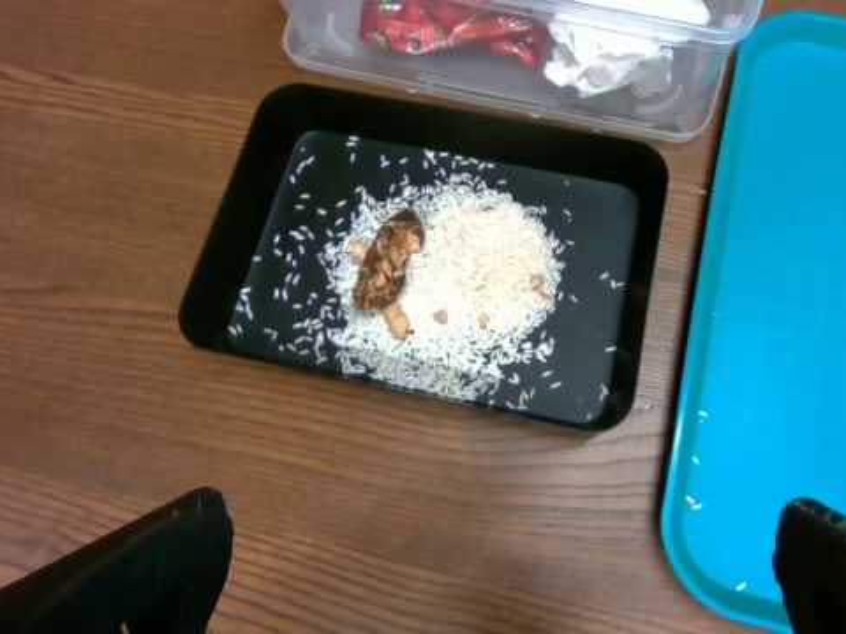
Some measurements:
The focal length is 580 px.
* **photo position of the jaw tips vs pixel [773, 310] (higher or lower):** lower
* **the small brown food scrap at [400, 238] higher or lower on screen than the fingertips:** higher
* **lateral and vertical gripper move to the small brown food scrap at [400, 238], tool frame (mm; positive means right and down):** [-67, 43]
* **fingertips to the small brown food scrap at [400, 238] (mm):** 293
